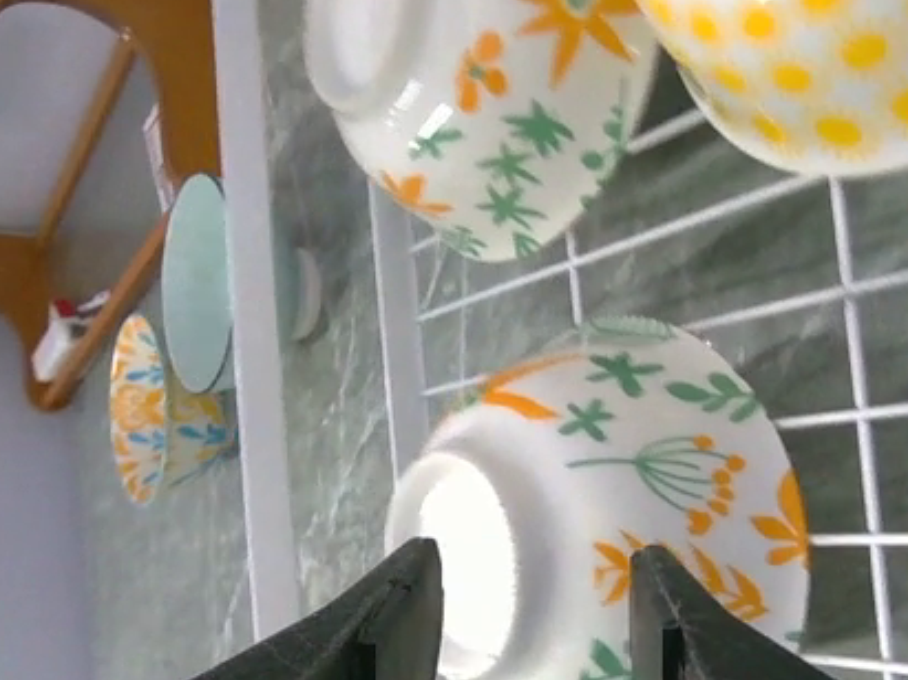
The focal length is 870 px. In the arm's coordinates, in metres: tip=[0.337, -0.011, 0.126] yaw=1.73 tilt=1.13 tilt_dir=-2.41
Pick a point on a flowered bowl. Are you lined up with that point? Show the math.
Flowered bowl: at (171, 431)
Going straight down, the gripper lands at: (744, 529)
Offset right in the picture ≈ -0.416 m
Offset up in the picture ≈ 0.022 m
Picture right, in the arm's axes = (cos(yaw), sin(yaw)) = (cos(1.73), sin(1.73)) = (-0.159, 0.987)
Picture up, in the arm's axes = (-sin(yaw), cos(yaw)) = (-0.987, -0.159)
Move = offset right × picture right + offset up × picture up = -0.416 × (-0.159, 0.987) + 0.022 × (-0.987, -0.159) = (0.044, -0.414) m
Goal = tip + move = (0.337, -0.011) + (0.044, -0.414) = (0.381, -0.425) m
Distance to move = √(0.044² + (-0.414)²) = 0.416 m
Lined up (within 0.02 m)? 0.416 ≥ 0.02, so no
